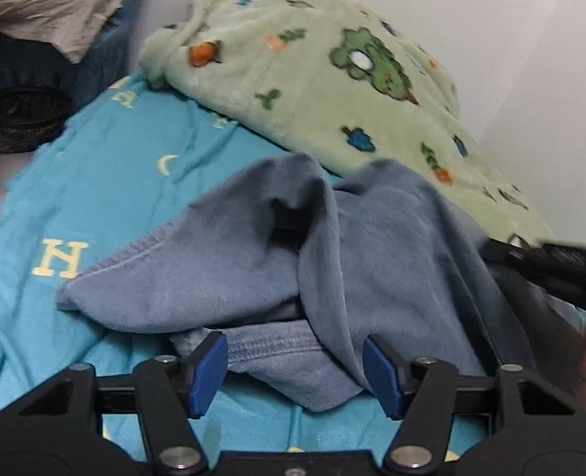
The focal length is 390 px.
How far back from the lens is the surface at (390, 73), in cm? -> 68 cm or so.
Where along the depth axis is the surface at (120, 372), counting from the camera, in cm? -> Maybe 22 cm.
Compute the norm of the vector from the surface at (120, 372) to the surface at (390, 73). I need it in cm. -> Straight line: 67 cm.
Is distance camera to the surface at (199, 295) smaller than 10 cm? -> no
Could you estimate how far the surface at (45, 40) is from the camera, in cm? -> Estimated at 60 cm.
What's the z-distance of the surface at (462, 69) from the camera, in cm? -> Around 113 cm.
